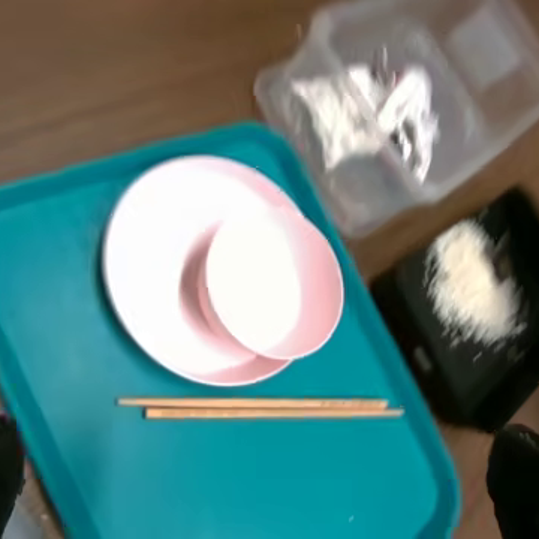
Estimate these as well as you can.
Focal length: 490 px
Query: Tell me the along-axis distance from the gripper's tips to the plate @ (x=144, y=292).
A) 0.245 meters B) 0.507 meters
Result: A)
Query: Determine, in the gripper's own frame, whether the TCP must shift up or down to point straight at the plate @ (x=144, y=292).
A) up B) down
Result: B)
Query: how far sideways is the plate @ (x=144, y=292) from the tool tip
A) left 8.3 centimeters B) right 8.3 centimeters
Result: A)
